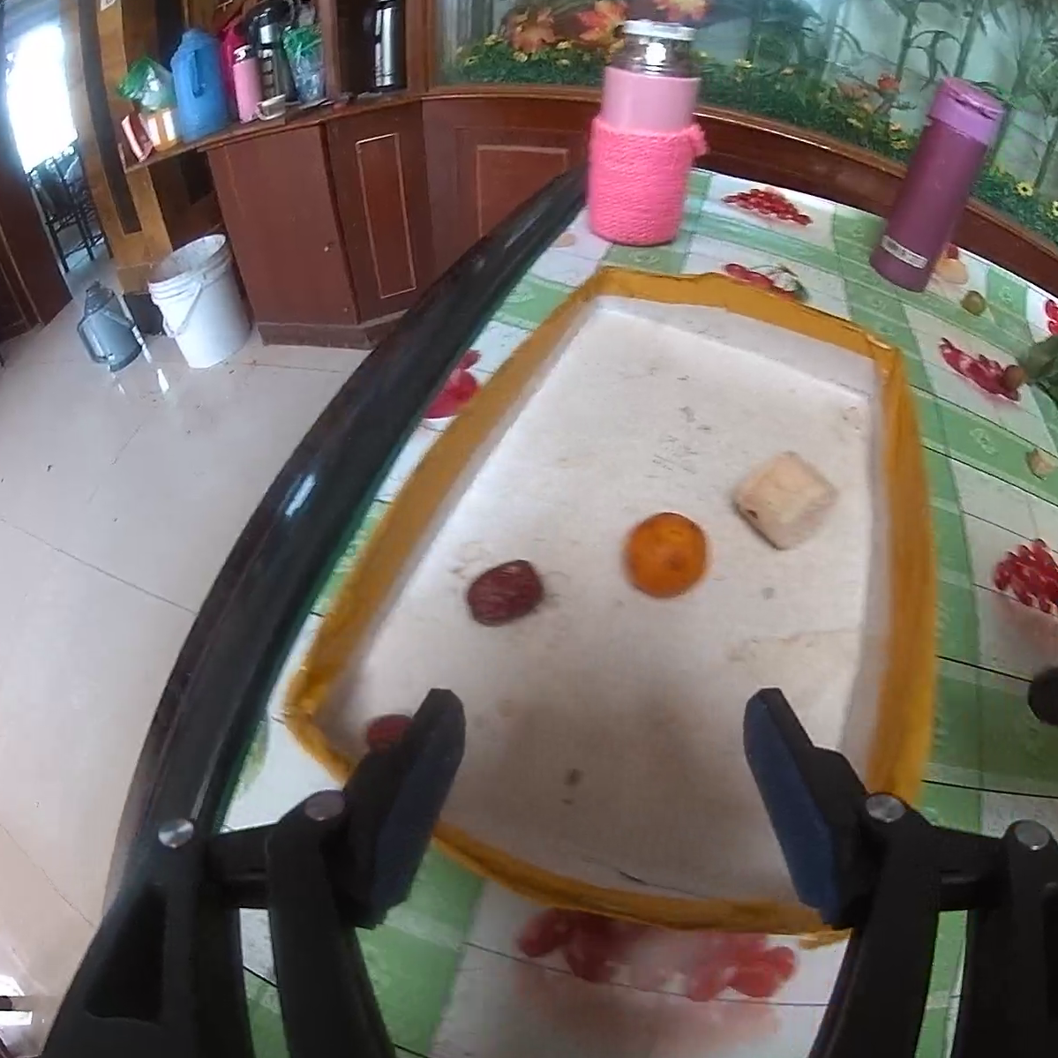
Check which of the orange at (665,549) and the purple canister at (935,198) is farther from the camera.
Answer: The purple canister
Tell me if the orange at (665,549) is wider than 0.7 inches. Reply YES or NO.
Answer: YES
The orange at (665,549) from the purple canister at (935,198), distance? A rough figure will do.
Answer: 17 inches
